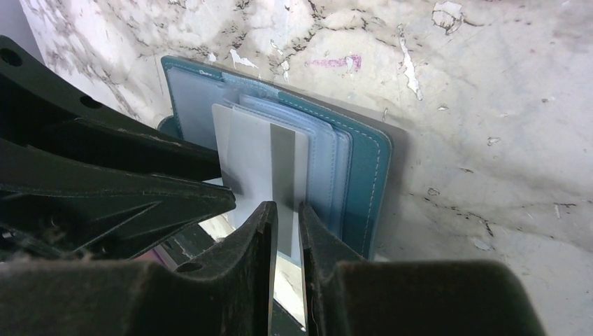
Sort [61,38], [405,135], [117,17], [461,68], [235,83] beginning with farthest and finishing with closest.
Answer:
[61,38] > [117,17] > [235,83] > [405,135] > [461,68]

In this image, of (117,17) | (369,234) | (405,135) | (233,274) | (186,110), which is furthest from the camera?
(117,17)

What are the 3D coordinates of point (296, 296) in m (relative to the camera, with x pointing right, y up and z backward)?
(-0.001, -0.089, -0.212)

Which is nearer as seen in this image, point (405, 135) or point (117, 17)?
point (405, 135)

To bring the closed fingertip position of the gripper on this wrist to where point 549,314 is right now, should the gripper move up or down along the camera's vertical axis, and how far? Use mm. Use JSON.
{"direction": "down", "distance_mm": 28}

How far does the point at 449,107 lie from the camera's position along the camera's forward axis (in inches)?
3.63

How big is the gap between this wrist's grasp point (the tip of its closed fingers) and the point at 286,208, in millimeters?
8

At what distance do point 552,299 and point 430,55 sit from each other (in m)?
0.085

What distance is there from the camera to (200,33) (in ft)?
0.538

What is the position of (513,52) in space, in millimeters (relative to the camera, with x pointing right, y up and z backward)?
(55, 30, -76)

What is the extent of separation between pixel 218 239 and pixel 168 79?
144 mm

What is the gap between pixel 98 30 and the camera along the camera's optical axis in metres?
0.264

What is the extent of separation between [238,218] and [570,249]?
0.496ft

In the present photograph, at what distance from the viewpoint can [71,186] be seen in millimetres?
123

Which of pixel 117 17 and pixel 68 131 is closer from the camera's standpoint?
pixel 68 131

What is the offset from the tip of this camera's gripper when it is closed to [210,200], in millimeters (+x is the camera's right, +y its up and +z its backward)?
(-39, 3, -5)

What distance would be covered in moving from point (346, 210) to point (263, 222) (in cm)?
3.9

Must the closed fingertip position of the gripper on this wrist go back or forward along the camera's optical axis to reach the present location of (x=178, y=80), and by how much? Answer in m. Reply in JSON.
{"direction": "forward", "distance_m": 0.031}

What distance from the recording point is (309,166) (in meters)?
0.134

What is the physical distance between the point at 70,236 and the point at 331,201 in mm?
125

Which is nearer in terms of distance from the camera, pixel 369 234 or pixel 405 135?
pixel 405 135

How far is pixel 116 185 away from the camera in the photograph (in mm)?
134

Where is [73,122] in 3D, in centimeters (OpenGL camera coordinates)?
(-10.6, 2.3, -14.2)

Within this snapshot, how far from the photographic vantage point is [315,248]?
0.285 feet

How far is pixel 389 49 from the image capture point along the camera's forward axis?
98mm

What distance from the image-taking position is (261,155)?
14.9 centimetres

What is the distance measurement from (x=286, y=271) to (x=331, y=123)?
127mm
